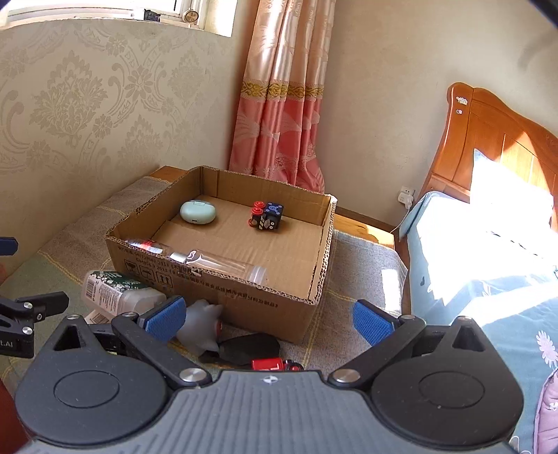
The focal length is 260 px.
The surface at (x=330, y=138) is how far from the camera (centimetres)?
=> 135.9cm
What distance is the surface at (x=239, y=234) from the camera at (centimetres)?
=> 41.0cm
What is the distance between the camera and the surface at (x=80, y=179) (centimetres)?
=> 37.5cm
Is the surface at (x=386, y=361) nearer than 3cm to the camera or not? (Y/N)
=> N
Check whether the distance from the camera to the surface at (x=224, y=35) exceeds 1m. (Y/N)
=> N
